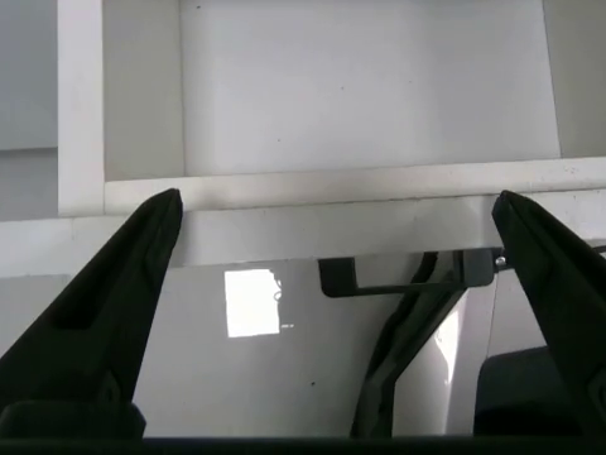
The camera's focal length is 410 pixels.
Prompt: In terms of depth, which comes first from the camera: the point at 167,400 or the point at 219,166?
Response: point at 219,166

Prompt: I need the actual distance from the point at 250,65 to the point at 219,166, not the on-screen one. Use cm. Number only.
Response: 8.1

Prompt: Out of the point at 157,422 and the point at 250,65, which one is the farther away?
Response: point at 157,422

